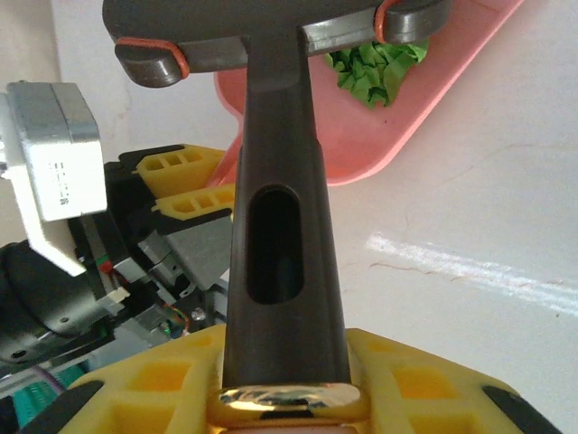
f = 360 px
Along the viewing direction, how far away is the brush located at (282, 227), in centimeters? 8.4 cm.
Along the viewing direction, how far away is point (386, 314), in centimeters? 22.3 cm.
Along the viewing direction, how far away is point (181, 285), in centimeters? 19.7 cm.
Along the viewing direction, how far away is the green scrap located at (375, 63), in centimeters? 17.4 cm.
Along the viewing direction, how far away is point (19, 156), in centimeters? 11.9 cm.
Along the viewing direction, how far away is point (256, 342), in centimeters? 6.6 cm.
